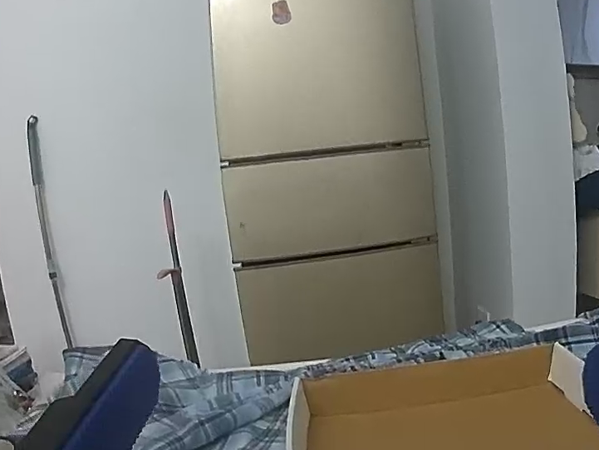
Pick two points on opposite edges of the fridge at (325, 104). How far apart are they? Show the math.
Physical size ≈ 51.0 cm
Edge pixels: (216, 116), (422, 94)
Size in pixels = sqrt((422 - 216)^2 + (116 - 94)^2) = 207 px
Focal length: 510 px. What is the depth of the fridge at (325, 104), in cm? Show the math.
Distance from the camera = focal length * physical size / size in pixels = 510 * 51.0 / 207 = 125.7 cm
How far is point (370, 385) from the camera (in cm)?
42.0
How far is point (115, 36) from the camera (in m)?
1.529
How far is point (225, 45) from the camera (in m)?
1.150
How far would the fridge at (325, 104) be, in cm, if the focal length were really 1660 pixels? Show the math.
Distance from the camera = focal length * physical size / size in pixels = 1660 * 51.0 / 207 = 409.0 cm
